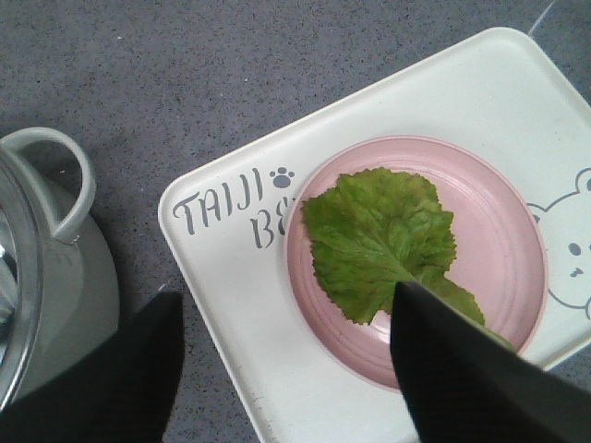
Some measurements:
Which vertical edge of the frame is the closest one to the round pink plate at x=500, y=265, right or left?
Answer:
Right.
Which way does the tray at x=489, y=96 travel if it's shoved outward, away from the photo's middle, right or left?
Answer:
Right.
